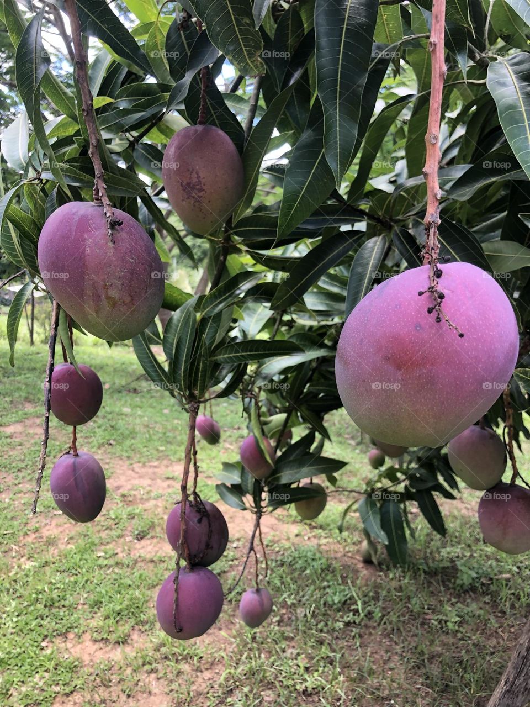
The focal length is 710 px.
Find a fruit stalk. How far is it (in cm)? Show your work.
Location: (182, 507)
Endpoints: (176, 631), (193, 401)
Apparent span = √((193 − 176)² + (631 − 401)²) = 231 px
True span ≈ 29.4 cm
Depth = focal length × true span / apparent span = 710 × 29.4 / 231 = 90.4 cm
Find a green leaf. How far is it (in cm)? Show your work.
Location: (30, 83)
Endpoints: (32, 17), (65, 190)
Apparent span = √((65 − 32)² + (190 − 17)²) = 176 px
True span ≈ 17.3 cm
Depth = focal length × true span / apparent span = 710 × 17.3 / 176 = 69.8 cm
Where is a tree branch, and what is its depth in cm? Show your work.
Location: (46, 401)
Endpoints: (33, 514), (57, 302)
Apparent span = √((57 − 33)² + (514 − 302)²) = 213 px
True span ≈ 21.3 cm
Depth = focal length × true span / apparent span = 710 × 21.3 / 213 = 71.0 cm
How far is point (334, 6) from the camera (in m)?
0.681
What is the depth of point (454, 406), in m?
0.585
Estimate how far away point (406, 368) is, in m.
0.582
